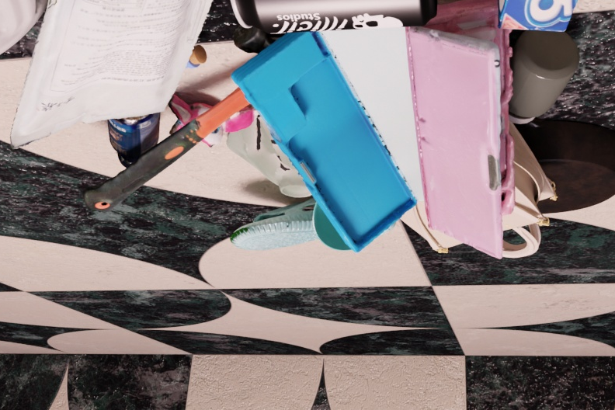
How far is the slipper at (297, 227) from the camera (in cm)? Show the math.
Edges: (229, 237), (341, 237)
Real size across the line of sight ≈ 16.8 cm
Apparent size = 341 - 229 = 112 px
Focal length ≈ 710 px
Distance from the camera = focal length × real size / apparent size = 710 × 16.8 / 112 = 106.5 cm
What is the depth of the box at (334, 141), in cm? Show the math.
Edges: (268, 47), (388, 229)
Real size across the line of sight ≈ 21.4 cm
Apparent size = √((388 - 268)² + (229 - 47)²) = 218 px
Distance from the camera = focal length × real size / apparent size = 710 × 21.4 / 218 = 69.7 cm
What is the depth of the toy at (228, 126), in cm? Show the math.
Edges: (169, 102), (256, 119)
Real size across the line of sight ≈ 10.1 cm
Apparent size = √((256 - 169)² + (119 - 102)²) = 89 px
Distance from the camera = focal length × real size / apparent size = 710 × 10.1 / 89 = 80.6 cm
